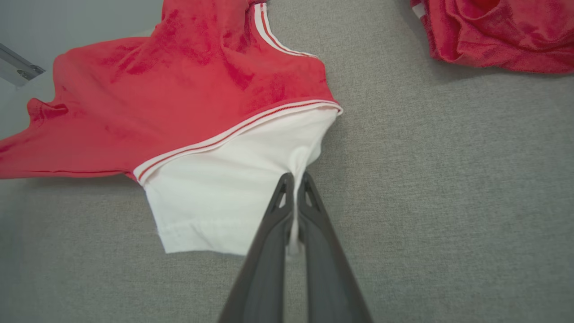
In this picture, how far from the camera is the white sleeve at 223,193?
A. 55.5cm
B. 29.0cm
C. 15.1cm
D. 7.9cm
C.
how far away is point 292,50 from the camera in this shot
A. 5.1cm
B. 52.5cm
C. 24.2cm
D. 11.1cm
C.
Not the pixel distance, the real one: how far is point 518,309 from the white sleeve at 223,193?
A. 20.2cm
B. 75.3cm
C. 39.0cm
A.
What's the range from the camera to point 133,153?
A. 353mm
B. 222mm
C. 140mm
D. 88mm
B.
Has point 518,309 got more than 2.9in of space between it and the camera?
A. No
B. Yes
B.
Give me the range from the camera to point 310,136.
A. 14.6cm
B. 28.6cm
A.
